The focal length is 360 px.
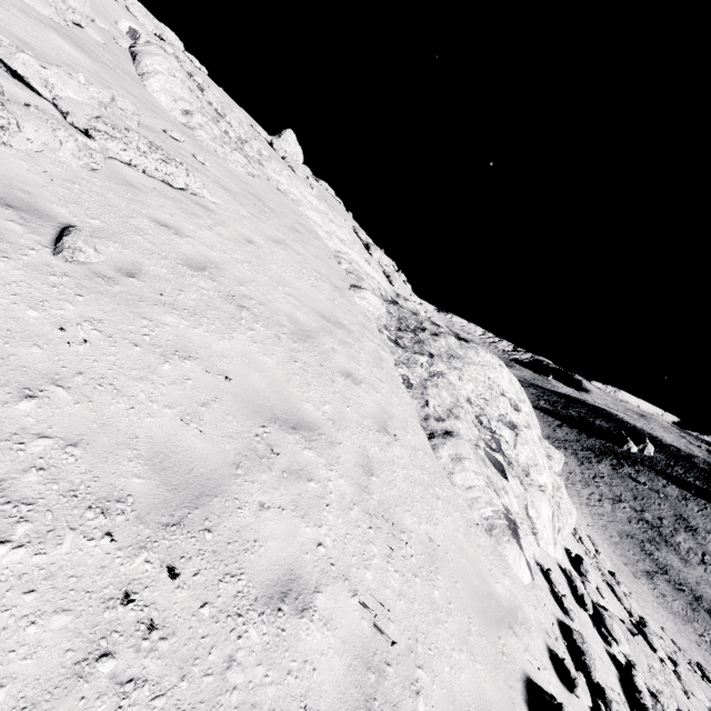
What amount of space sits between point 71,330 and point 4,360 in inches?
26.9

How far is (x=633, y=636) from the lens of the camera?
1011 centimetres

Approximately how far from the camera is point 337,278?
38.2 ft

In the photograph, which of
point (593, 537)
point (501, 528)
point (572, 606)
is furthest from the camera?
point (593, 537)

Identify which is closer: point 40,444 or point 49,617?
point 49,617

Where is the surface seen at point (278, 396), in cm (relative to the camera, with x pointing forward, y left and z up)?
(495, 107, -56)

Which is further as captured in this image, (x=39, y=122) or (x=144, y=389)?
(x=39, y=122)

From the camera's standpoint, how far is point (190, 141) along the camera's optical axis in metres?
11.2

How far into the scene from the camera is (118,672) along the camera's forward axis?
207 cm

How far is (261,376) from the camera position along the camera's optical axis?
198 inches

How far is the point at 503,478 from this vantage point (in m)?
8.63

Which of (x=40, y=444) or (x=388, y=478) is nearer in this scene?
(x=40, y=444)

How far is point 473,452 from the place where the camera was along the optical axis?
818cm

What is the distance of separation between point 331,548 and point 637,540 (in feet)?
156

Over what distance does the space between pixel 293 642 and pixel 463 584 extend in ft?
10.6

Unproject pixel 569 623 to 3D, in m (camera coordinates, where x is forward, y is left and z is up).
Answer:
(7.23, -4.35, -5.45)

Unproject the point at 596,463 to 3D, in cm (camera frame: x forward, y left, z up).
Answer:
(5353, -3622, -1631)

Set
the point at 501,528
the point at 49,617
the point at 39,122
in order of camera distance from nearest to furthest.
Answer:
the point at 49,617 < the point at 39,122 < the point at 501,528

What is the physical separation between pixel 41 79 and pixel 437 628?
431 inches

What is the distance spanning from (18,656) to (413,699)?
3160 mm

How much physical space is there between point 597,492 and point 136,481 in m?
55.3

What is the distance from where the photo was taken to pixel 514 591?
611cm

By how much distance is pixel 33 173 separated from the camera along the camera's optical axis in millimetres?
4918
